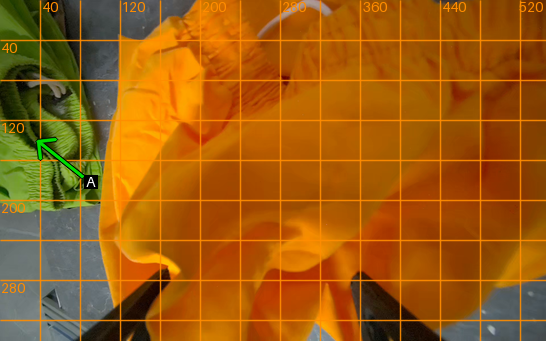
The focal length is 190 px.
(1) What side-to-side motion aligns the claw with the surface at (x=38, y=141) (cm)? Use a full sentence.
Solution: Seen from the wrist camera, the surface at (x=38, y=141) is offset from the fingertips by 28.3 centimeters left.
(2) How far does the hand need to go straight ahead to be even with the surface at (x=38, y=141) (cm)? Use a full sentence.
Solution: Along where the gripper points, the separation between its tips and the surface at (x=38, y=141) is 17.5 centimeters.
